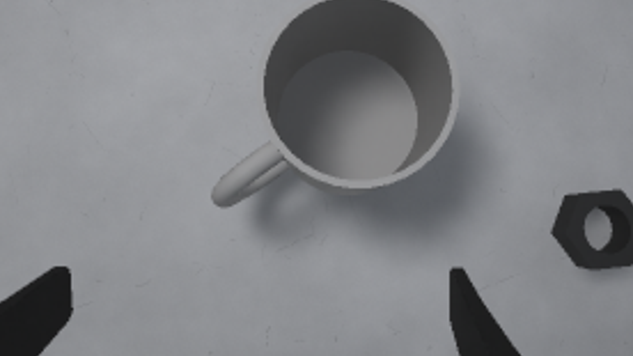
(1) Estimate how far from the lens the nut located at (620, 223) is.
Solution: From the lens, the nut located at (620, 223) is about 31.8 centimeters away.
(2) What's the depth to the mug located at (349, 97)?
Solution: The mug located at (349, 97) lies at roughly 32.9 centimeters from the camera.
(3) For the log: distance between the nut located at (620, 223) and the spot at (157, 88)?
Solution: The distance separating the nut located at (620, 223) and the spot at (157, 88) is roughly 26.0 centimeters.
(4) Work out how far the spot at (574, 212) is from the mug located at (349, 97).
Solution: In the real scene, the spot at (574, 212) and the mug located at (349, 97) are separated by 13.2 centimeters, point to point.
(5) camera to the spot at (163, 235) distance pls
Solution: The scene depth at the spot at (163, 235) is 32.9 centimeters.
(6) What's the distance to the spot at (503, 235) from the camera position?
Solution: From the look of it, the spot at (503, 235) is 32.8 centimeters from the camera.
